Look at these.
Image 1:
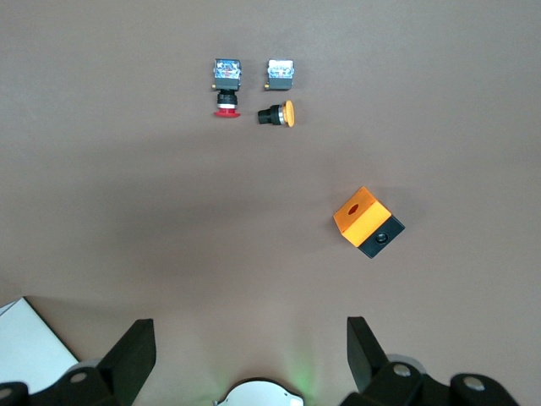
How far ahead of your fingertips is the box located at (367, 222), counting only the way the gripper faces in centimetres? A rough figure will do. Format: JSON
{"answer_cm": 32}
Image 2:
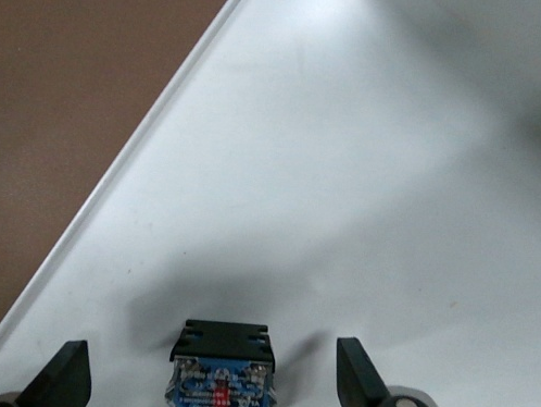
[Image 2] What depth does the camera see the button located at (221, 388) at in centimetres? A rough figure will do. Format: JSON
{"answer_cm": 15}
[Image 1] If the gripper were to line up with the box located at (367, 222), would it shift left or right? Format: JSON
{"answer": "right"}
